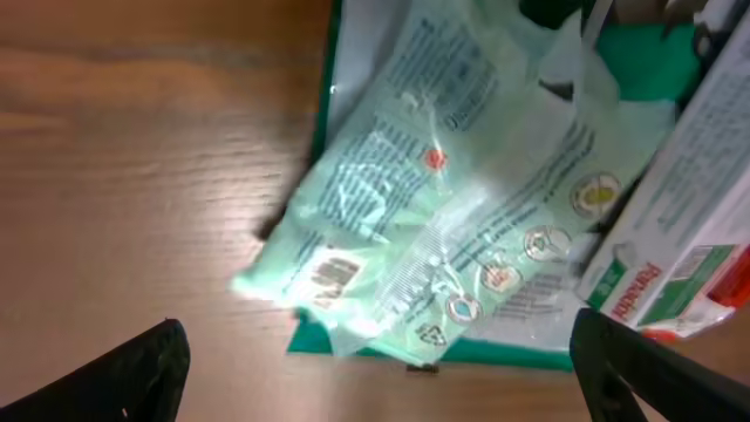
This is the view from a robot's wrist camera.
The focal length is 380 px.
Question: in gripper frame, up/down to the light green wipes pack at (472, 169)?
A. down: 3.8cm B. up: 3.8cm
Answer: B

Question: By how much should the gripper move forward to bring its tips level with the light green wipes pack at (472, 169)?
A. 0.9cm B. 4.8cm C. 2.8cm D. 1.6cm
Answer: C

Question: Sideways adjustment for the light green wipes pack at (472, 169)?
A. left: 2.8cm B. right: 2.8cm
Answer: B

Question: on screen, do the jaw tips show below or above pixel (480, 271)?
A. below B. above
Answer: A

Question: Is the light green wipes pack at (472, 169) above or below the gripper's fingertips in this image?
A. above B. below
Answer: A

